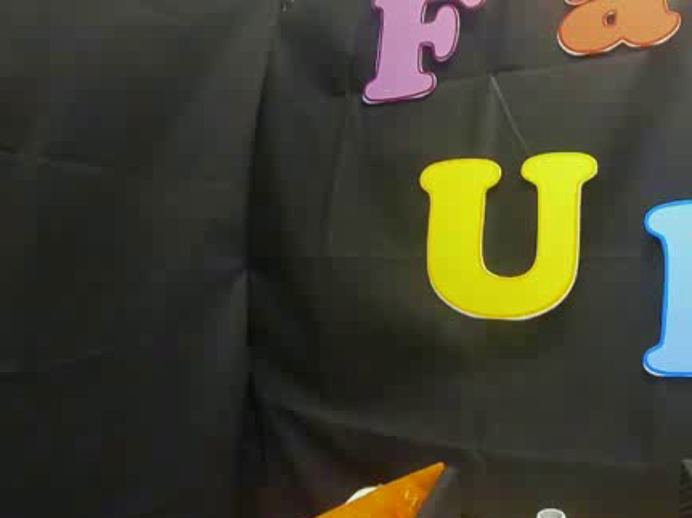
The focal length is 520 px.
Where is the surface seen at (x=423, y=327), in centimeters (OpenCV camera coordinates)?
(8.7, 9.0, 58.9)

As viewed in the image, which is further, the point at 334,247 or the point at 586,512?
the point at 334,247

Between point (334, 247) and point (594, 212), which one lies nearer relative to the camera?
point (594, 212)

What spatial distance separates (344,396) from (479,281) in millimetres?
260

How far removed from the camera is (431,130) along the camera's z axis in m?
0.594

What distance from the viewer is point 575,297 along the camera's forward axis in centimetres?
48.3

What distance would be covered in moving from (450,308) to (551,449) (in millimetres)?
212

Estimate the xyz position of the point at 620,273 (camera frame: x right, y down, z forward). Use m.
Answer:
(0.269, 0.018, 0.460)

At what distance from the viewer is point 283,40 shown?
0.763 metres

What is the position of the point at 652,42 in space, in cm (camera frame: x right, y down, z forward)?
(29.8, -27.0, 42.9)

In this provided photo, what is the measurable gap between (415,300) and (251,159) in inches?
14.60

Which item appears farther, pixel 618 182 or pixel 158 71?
pixel 158 71

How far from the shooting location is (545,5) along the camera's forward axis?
50.8 cm

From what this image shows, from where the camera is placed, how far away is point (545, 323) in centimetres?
50.1

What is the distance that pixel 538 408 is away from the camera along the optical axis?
19.78 inches

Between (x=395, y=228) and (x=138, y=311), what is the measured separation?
1.193 feet

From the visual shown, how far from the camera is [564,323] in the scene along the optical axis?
19.25 inches

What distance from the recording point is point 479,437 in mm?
543

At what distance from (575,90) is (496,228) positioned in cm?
19.3

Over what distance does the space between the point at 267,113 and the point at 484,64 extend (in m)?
0.345

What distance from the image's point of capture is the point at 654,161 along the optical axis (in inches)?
17.02
